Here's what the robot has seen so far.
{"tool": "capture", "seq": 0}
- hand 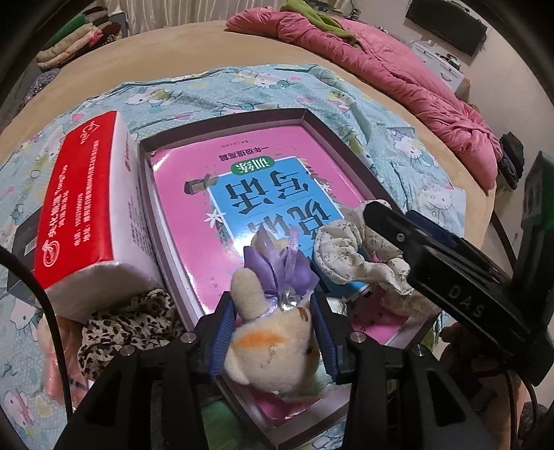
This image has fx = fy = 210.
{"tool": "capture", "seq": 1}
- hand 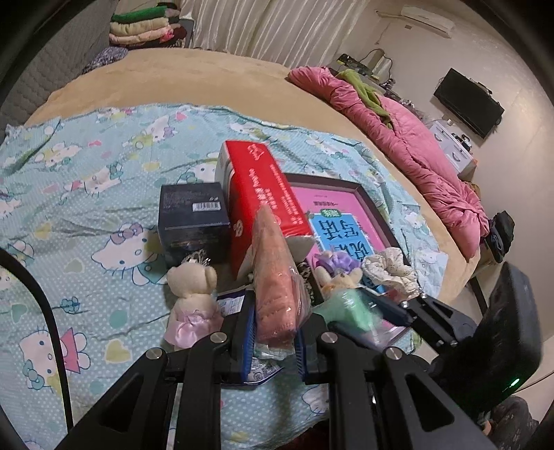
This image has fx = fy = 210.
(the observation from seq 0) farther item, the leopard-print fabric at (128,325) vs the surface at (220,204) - the surface at (220,204)
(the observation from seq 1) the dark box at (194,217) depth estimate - 7.9 inches
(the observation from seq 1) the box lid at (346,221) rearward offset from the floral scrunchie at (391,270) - 2.6 inches
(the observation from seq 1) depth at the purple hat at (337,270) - 10.4 inches
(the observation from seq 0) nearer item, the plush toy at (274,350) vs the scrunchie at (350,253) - the plush toy
